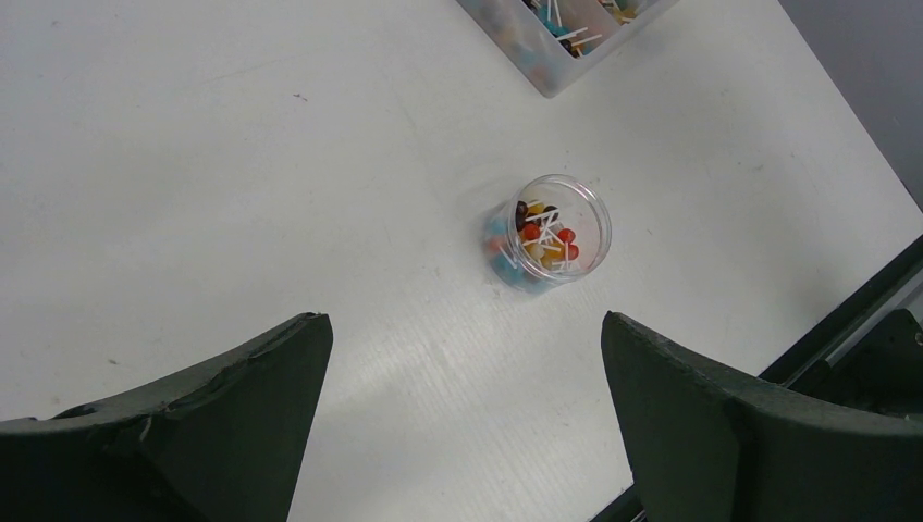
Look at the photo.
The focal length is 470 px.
- end effector lateral offset to the jar: 2.5 in to the right
- the jar forward offset from the jaw tips along the gripper's pointing direction: 6.8 in
